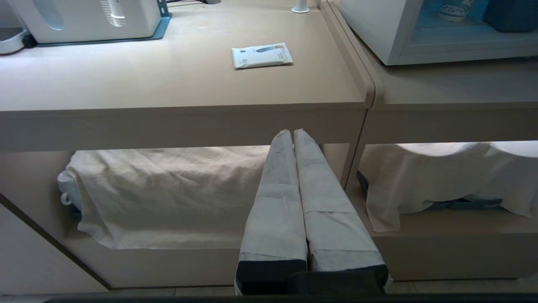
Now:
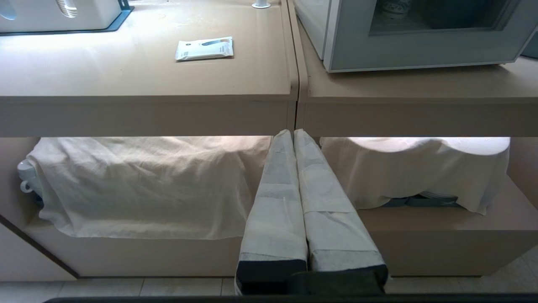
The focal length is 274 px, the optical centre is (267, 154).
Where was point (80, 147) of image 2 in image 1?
[119, 157]
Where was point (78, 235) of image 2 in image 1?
[118, 247]
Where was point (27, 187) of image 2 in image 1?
[67, 199]
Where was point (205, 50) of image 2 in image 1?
[263, 57]
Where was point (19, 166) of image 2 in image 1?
[59, 178]
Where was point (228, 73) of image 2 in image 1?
[293, 81]
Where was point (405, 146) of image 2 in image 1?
[453, 150]
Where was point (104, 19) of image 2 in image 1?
[150, 27]
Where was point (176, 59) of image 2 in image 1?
[235, 67]
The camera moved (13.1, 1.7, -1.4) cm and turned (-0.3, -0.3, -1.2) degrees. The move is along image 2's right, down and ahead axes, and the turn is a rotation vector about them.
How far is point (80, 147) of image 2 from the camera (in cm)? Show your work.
Same point in image 1: (119, 157)
Lens distortion: small
With the camera's turn undone = (119, 157) rotated by (0.3, 0.3, 1.2) degrees = (121, 152)
Shift in x = 121 - 80 = 41 px
Pixels from centre = 121 - 267 = -146 px
Depth = (focal length * move right - pixels from centre * move ahead) / shift = (274 * 13.1 - (-146) * (-1.4)) / 41 = (3589.4 - 204.4) / 41 = 3385 / 41 = 82.6 cm
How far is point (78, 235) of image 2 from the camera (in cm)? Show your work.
Same point in image 1: (118, 247)
Lens distortion: small
With the camera's turn undone = (118, 247) rotated by (0.3, 0.3, 1.2) degrees = (118, 242)
Shift in x = 118 - 78 = 40 px
Pixels from centre = 118 - 267 = -149 px
Depth = (focal length * move right - pixels from centre * move ahead) / shift = (274 * 13.1 - (-149) * (-1.4)) / 40 = (3589.4 - 208.6) / 40 = 3380.8 / 40 = 84.5 cm
